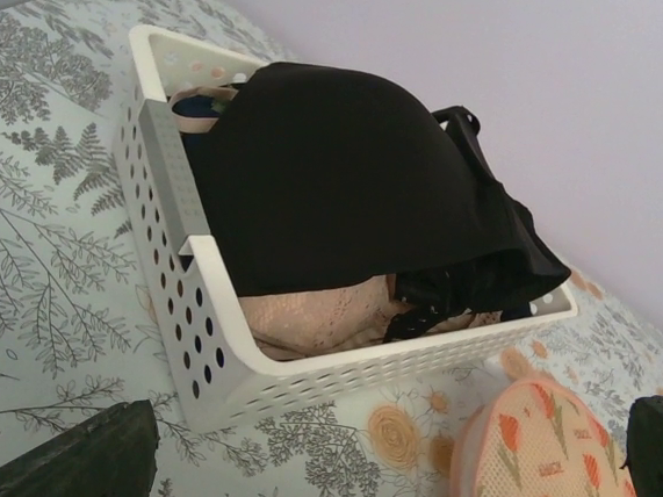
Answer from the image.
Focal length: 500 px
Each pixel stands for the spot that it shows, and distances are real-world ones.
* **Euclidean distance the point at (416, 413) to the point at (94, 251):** 21.6 cm.
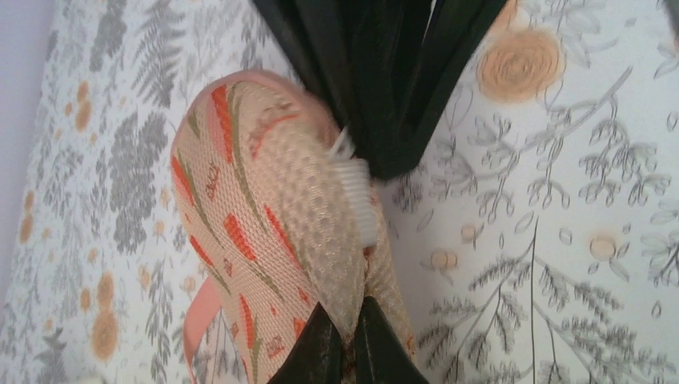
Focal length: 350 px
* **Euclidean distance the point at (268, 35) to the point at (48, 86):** 45.9 cm.
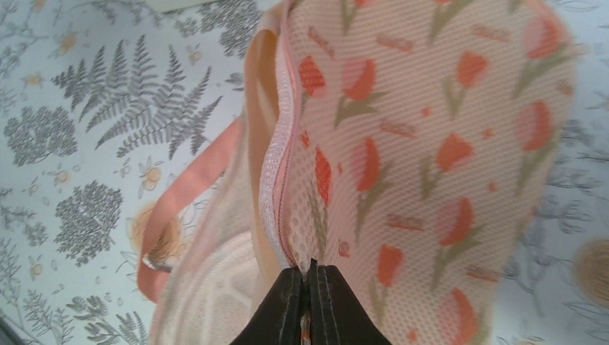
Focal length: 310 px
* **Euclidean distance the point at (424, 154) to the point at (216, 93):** 15.9 cm.
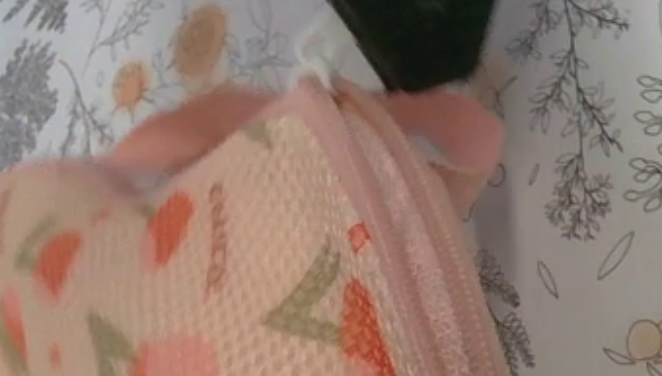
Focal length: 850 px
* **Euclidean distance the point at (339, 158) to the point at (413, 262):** 2.1 cm.
